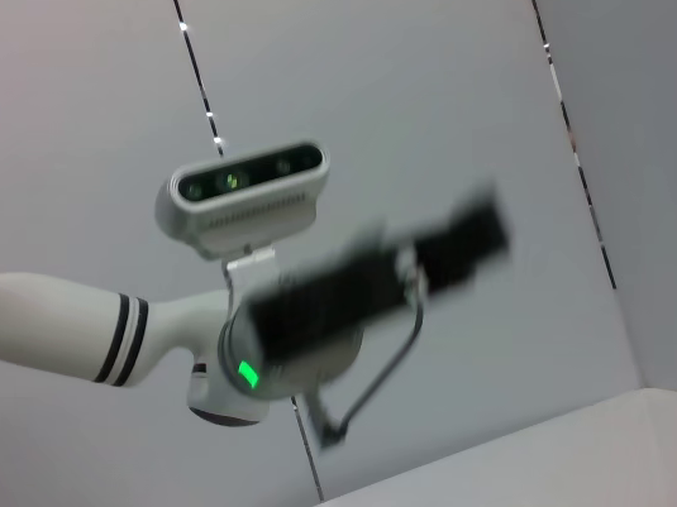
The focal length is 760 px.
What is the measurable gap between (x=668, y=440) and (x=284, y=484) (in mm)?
397

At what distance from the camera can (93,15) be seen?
0.842 meters

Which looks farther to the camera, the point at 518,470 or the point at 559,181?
the point at 559,181

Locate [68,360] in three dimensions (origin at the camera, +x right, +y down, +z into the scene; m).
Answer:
(-0.173, 0.070, 0.501)

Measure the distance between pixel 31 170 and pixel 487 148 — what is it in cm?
50.5

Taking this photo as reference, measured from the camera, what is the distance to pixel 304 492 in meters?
0.843

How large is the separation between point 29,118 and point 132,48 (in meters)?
0.131

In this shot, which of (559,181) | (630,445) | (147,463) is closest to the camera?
(630,445)

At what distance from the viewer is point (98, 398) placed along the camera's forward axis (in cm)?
81.0

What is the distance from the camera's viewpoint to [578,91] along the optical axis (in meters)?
0.882

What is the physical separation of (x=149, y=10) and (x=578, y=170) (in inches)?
20.63

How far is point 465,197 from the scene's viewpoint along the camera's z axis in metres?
0.893

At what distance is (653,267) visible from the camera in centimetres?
83.9

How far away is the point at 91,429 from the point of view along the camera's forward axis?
806 millimetres

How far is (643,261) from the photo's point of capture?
854mm

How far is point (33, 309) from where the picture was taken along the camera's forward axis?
1.606 feet

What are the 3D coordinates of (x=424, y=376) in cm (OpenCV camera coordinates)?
(9.9, 14.1, 87.6)

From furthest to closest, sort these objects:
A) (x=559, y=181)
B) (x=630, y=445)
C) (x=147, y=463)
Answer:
(x=559, y=181), (x=147, y=463), (x=630, y=445)

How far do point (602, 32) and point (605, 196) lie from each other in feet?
0.608

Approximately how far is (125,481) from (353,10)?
575 mm

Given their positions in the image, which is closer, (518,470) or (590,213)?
(518,470)

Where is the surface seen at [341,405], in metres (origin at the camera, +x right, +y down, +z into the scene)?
(0.003, 0.171, 0.859)

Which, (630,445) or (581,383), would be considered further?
(581,383)
